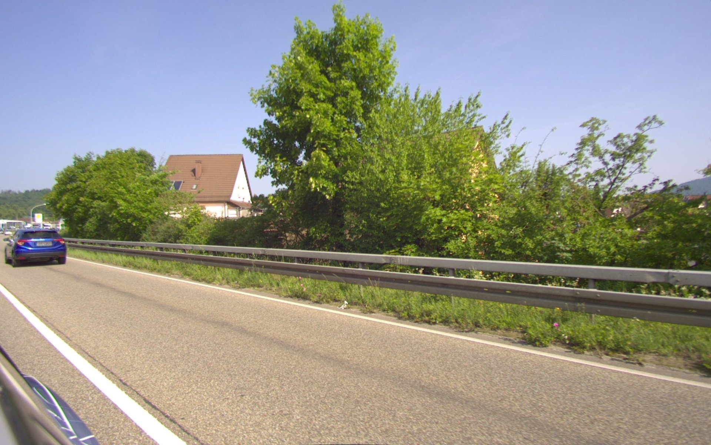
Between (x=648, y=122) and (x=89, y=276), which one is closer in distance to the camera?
(x=648, y=122)

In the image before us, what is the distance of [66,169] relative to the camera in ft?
94.2

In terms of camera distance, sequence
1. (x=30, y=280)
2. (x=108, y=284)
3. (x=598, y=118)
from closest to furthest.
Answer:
(x=598, y=118) < (x=108, y=284) < (x=30, y=280)

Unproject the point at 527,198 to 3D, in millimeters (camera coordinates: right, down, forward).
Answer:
(3826, -471, 7959)

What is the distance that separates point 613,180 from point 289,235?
35.0ft

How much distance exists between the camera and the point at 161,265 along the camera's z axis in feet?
42.4

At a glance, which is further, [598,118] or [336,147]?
[336,147]

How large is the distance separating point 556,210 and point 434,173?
316 cm

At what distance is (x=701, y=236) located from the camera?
5944 mm

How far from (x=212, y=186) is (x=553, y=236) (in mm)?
43701

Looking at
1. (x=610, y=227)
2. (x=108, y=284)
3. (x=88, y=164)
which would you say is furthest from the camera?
(x=88, y=164)

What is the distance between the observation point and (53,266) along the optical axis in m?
15.8

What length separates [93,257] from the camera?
1835 cm

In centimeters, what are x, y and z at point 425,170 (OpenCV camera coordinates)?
(183, -120, 897)

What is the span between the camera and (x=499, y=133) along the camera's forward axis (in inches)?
383

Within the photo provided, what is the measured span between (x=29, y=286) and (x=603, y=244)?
1347cm

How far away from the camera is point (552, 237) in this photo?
7.18m

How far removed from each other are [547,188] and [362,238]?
4.51 m

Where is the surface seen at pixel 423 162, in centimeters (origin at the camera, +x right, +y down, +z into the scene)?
(186, -147, 943)

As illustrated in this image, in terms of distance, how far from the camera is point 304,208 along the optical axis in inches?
422

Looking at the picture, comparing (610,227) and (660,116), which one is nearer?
(610,227)

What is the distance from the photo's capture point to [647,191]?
6.42 metres

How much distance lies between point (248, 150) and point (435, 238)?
6.17 metres
